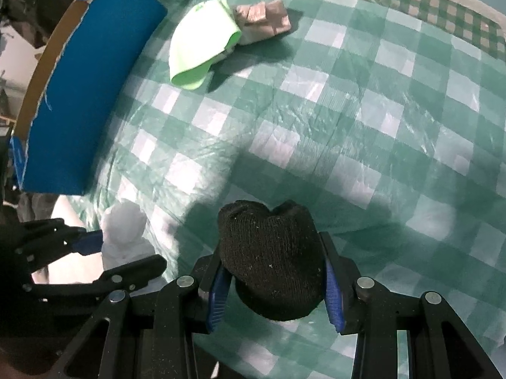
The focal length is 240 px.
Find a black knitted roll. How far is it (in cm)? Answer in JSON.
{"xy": [273, 252], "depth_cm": 9.0}
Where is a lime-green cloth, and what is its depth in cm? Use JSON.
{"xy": [207, 32], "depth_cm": 16.5}
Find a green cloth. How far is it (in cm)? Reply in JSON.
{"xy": [416, 150], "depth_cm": 15.5}
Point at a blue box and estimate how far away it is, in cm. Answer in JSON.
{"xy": [110, 13], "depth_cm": 17.9}
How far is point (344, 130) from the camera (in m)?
0.173
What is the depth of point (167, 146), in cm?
22.0
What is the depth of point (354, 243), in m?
0.162
